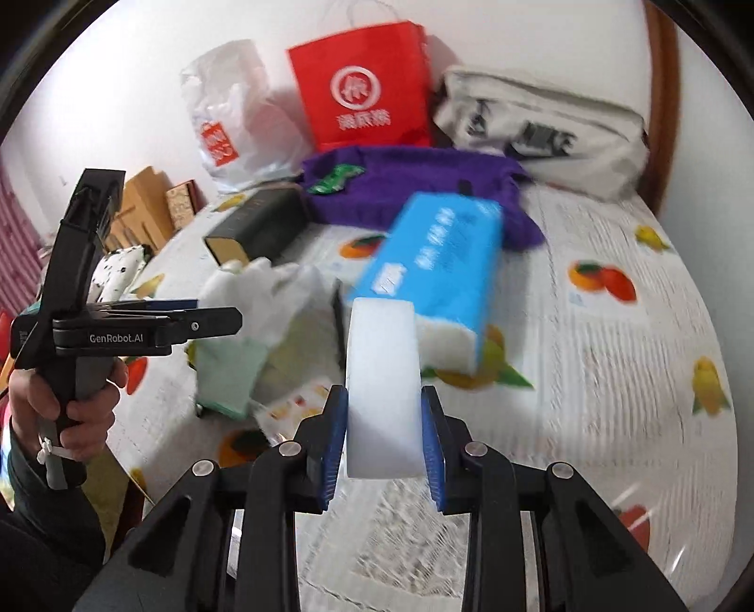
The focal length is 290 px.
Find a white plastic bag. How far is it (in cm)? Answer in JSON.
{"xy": [249, 143], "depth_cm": 42.8}
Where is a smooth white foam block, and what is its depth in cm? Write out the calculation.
Pixel: (383, 374)
Opposite edges: (347, 388), (420, 388)
Apparent span = 420 - 347 = 73 px
Actual span ≈ 3.0 cm
Distance from the camera = focal length · actual span / apparent span = 290 · 3.0 / 73 = 11.9 cm
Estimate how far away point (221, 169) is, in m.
0.484
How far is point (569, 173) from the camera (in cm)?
33.5
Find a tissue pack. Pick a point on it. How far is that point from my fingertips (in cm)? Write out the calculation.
Where the fingertips would meet: pixel (385, 399), depth ≈ 12.9 cm
Tissue pack: pixel (436, 260), depth ≈ 19.5 cm
Forward = object depth - fingertip depth = 19.5 - 12.9 = 6.6 cm
Right of the fingertips ≈ 3.5 cm
Down from the fingertips ≈ -7.8 cm
Total distance = √(forward² + right² + down²) = √(6.6² + 3.5² + (-7.8)²) = 10.8 cm
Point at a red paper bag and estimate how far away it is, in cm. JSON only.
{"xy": [365, 79], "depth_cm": 36.8}
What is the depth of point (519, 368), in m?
0.195
